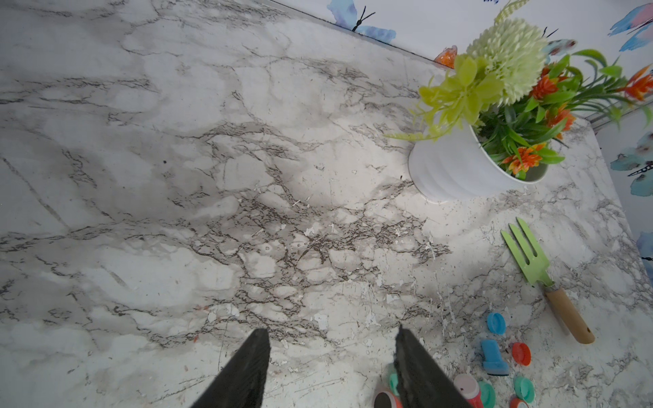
**Question:** From the camera's perspective, should a hand pushing the green fork at 526,254 sideways toward the gripper start on its left or right side?
**Answer:** right

**Question:** Would the flower pot at 455,173 mostly fit inside a crop of the image's right half?
**Answer:** yes

